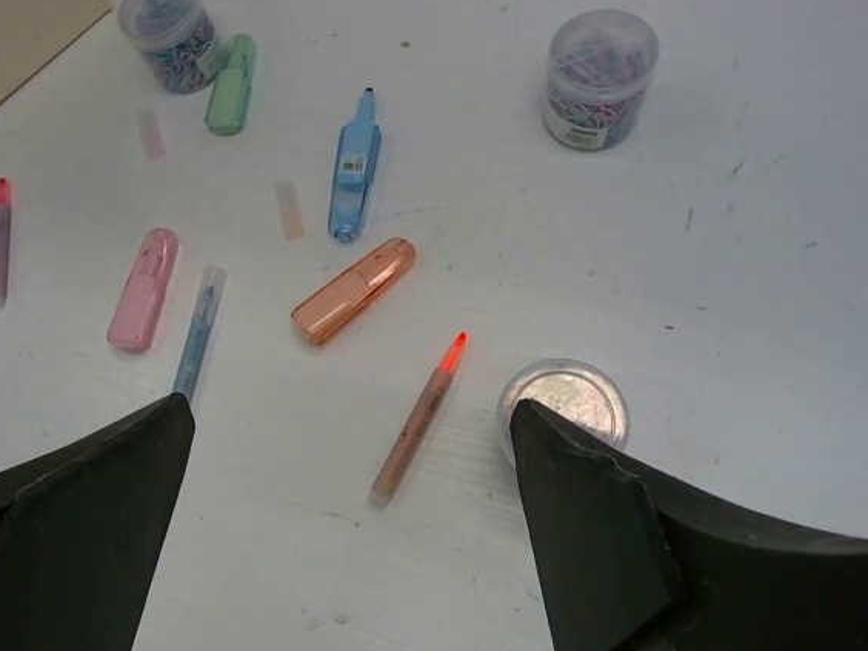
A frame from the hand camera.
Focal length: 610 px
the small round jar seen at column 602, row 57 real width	5.5 cm
